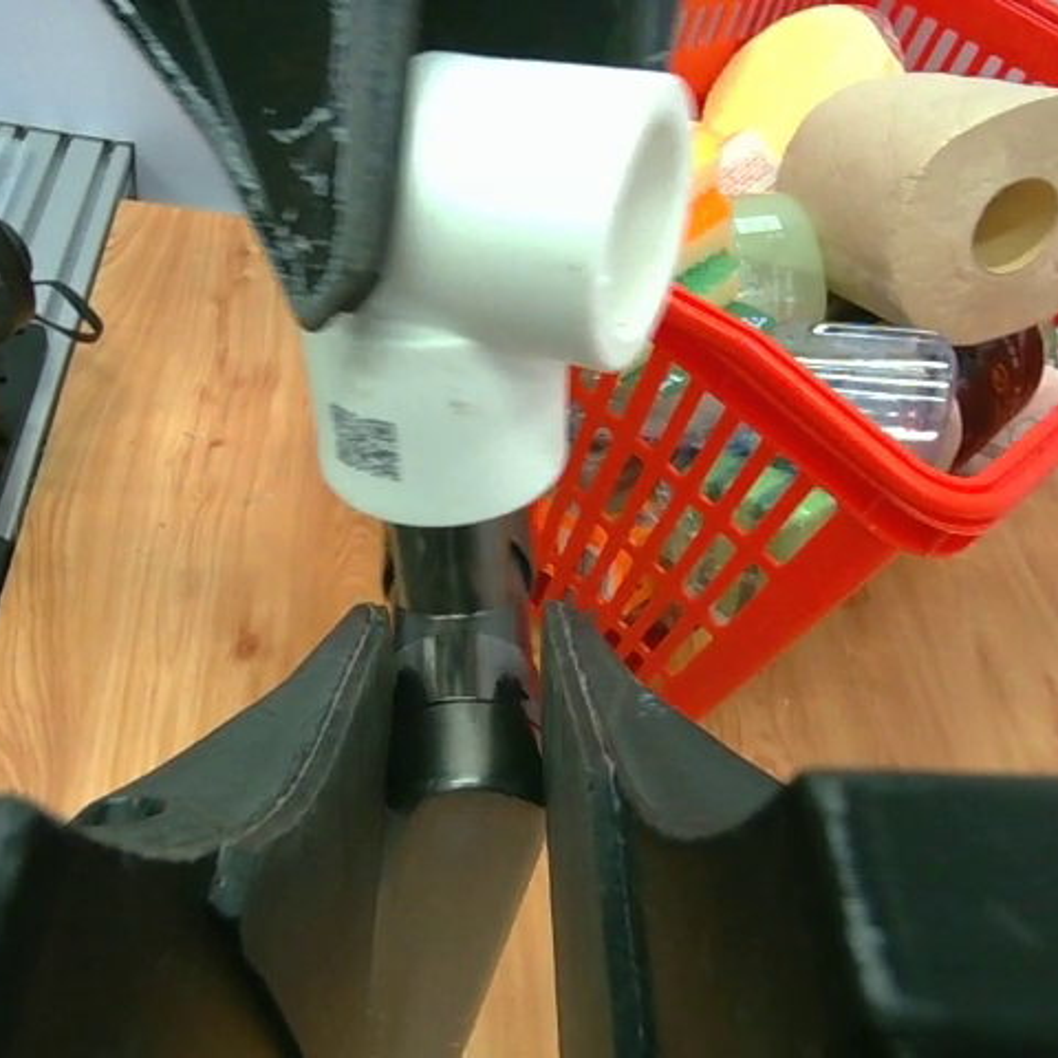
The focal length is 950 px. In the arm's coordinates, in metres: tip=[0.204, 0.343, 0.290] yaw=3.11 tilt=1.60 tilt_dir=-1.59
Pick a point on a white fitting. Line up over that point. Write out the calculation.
White fitting: pixel (543, 177)
Spot straight below the gripper: (428, 638)
Offset right in the picture ≈ -0.004 m
Offset up in the picture ≈ 0.006 m
Picture right, in the arm's axes = (cos(yaw), sin(yaw)) = (cos(3.11), sin(3.11)) = (-1.000, 0.032)
Picture up, in the arm's axes = (-sin(yaw), cos(yaw)) = (-0.032, -1.000)
Move = offset right · picture right + offset up · picture up = -0.004 · (-1.000, 0.032) + 0.006 · (-0.032, -1.000) = (0.004, -0.006) m
New position = tip + move = (0.204, 0.343) + (0.004, -0.006) = (0.208, 0.337) m
Length of the move = √(0.004² + (-0.006)²) = 0.007 m
Lined up before the move (within 0.02 m)? 0.007 < 0.02, so yes
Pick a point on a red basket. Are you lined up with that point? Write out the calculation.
Red basket: pixel (666, 560)
Spot straight below the gripper: (428, 638)
Offset right in the picture ≈ 0.122 m
Offset up in the picture ≈ 0.155 m
Picture right, in the arm's axes = (cos(yaw), sin(yaw)) = (cos(3.11), sin(3.11)) = (-1.000, 0.032)
Picture up, in the arm's axes = (-sin(yaw), cos(yaw)) = (-0.032, -1.000)
Move = offset right · picture right + offset up · picture up = 0.122 · (-1.000, 0.032) + 0.155 · (-0.032, -1.000) = (-0.127, -0.151) m
New position = tip + move = (0.204, 0.343) + (-0.127, -0.151) = (0.077, 0.192) m
Length of the move = √((-0.127)² + (-0.151)²) = 0.197 m
Lined up (within 0.02 m)? 0.197 ≥ 0.02, so no
